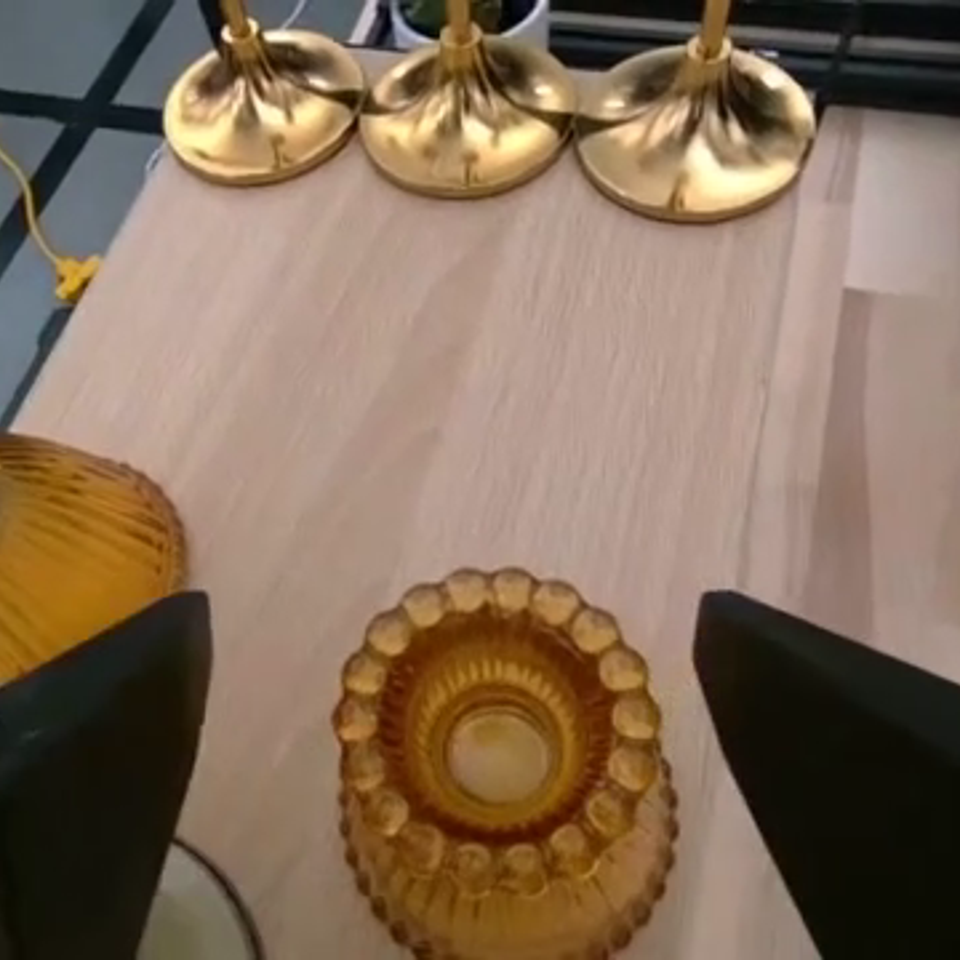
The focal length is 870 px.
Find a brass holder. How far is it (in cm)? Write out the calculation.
Location: (700, 116)
Edges: (617, 198), (774, 66)
Size in the image = √((774 - 617)² + (198 - 66)²) = 205 px
Actual size ≈ 5.9 cm
Distance from the camera = focal length · actual size / size in the image = 870 · 5.9 / 205 = 25.0 cm
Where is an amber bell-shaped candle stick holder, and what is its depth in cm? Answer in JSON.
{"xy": [30, 545], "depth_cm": 18.3}
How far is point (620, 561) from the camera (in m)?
0.20
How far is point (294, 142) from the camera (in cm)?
26.8
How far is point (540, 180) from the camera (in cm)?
25.7
